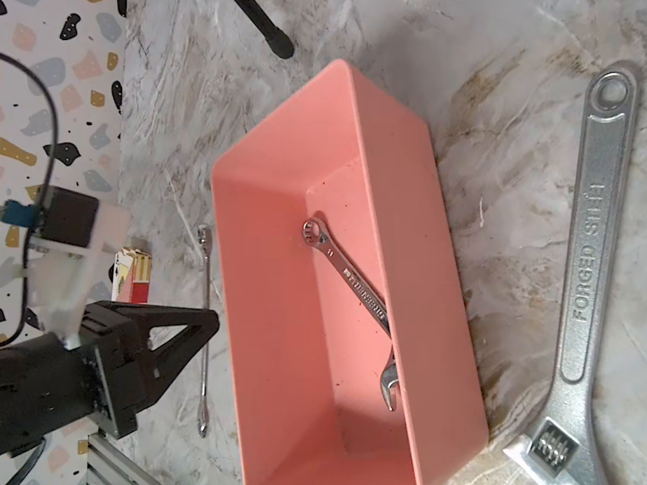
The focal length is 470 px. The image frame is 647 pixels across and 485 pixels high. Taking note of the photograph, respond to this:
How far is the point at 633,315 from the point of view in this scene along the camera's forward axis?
218 mm

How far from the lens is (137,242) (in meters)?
0.710

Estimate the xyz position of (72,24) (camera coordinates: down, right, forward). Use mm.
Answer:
(-299, -361, 803)

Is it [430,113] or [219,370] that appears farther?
[219,370]

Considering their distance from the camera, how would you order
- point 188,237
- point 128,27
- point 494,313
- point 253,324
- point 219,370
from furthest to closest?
point 128,27
point 188,237
point 219,370
point 253,324
point 494,313

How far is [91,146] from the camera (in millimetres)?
824

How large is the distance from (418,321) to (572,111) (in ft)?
0.464

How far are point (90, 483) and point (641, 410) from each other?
2.740 feet

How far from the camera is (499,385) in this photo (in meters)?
0.274

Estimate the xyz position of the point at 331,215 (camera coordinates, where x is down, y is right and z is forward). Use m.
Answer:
(-0.020, 0.009, 0.397)

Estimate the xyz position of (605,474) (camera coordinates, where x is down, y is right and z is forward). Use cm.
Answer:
(11.5, 15.0, 22.2)

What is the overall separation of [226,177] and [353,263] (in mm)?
111

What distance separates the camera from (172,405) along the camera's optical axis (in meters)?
0.603

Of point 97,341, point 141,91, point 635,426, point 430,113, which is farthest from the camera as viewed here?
point 141,91

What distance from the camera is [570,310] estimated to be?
0.777 ft

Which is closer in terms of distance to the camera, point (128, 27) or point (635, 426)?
point (635, 426)

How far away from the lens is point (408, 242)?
0.264 m

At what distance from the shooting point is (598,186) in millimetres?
231

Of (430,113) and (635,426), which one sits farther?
(430,113)

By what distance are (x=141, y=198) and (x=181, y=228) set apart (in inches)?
5.15

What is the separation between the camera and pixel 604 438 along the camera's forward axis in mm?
225

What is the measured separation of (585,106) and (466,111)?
0.081 m

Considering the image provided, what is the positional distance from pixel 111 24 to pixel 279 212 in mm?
599
